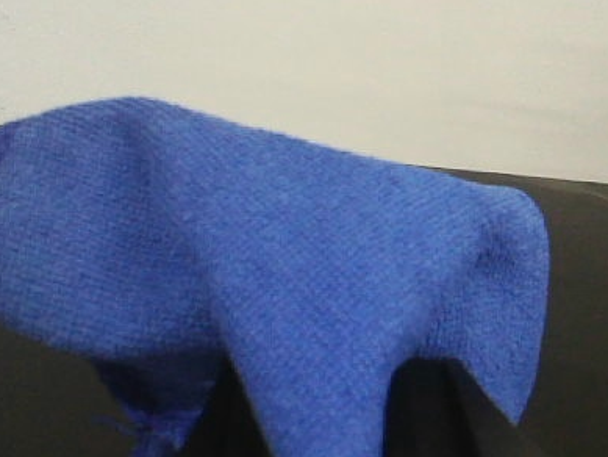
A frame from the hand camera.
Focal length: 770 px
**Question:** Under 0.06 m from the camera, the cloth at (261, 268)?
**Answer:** No

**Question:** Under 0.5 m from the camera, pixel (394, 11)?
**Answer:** No

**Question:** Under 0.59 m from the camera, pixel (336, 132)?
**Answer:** No

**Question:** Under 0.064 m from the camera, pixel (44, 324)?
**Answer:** No

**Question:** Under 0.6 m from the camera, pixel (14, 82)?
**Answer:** No

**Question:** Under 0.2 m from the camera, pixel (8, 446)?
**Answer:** No

